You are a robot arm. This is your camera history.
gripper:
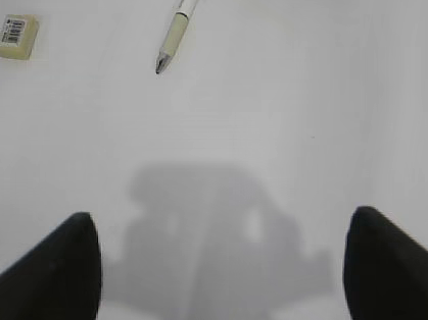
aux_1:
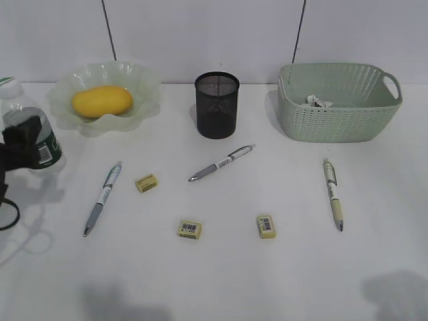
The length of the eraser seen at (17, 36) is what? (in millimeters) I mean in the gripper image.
34 mm

